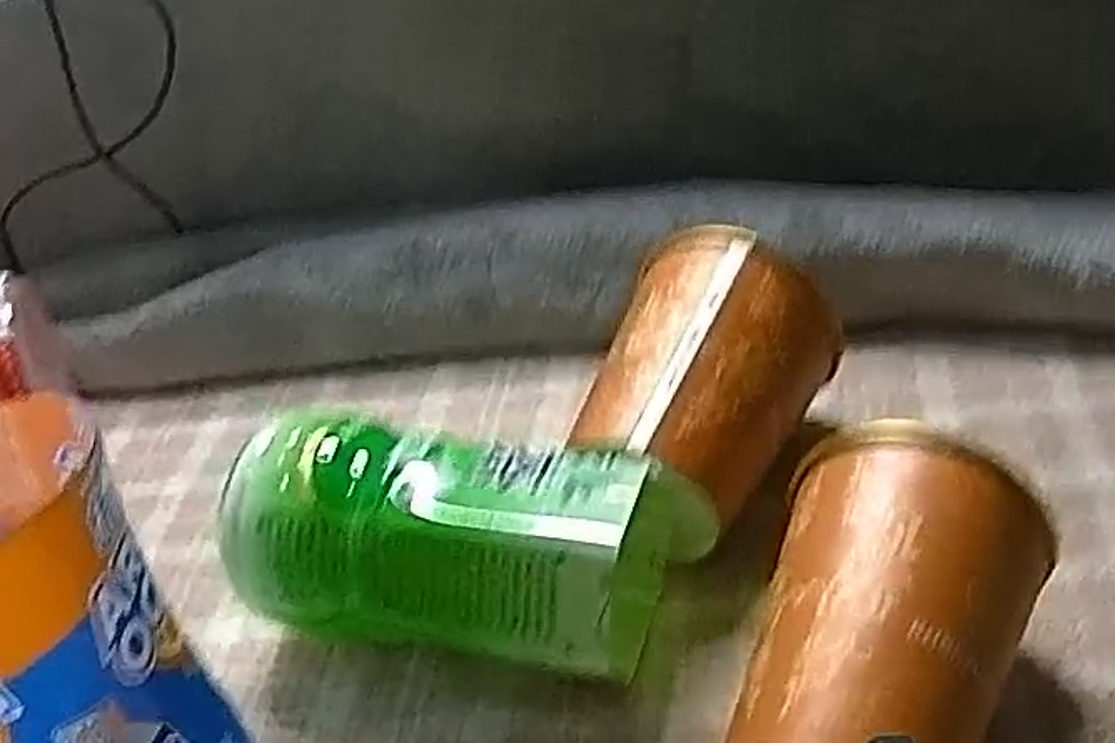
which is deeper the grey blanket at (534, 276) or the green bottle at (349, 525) The grey blanket
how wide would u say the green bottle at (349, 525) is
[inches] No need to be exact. ~2 in
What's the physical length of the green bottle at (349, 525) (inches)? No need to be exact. ~5 in
